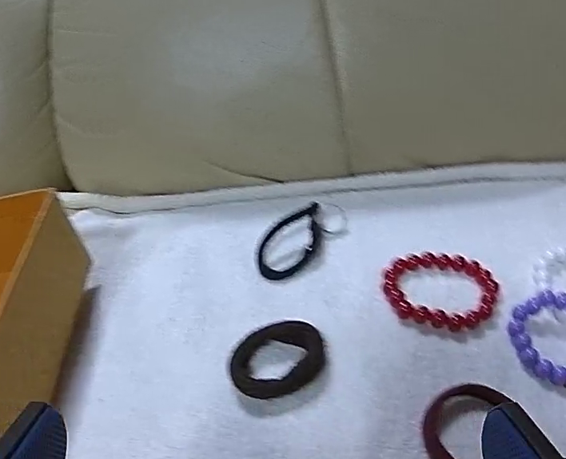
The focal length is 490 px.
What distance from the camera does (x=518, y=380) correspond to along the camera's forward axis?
0.21 meters

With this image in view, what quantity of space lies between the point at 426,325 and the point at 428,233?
78mm

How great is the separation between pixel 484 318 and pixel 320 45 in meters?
0.21

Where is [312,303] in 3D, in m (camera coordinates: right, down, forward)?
(0.016, 0.040, 0.266)

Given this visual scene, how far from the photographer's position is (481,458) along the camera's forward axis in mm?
182

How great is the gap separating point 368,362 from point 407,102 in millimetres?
193

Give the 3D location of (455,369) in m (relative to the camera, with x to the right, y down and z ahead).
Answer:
(0.083, 0.067, 0.220)

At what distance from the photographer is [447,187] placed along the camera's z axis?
34.6 centimetres

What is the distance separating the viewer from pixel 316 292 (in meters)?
0.27

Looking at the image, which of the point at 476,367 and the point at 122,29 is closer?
the point at 476,367

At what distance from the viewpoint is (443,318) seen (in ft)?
0.79

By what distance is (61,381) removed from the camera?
0.787 ft

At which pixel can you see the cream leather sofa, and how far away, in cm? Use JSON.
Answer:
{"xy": [352, 38], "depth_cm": 32.9}

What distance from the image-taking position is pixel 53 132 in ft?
1.33

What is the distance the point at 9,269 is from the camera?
305mm

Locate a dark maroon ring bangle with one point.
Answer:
[434, 427]

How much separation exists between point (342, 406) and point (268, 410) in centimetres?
3.4

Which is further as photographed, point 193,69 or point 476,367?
point 193,69
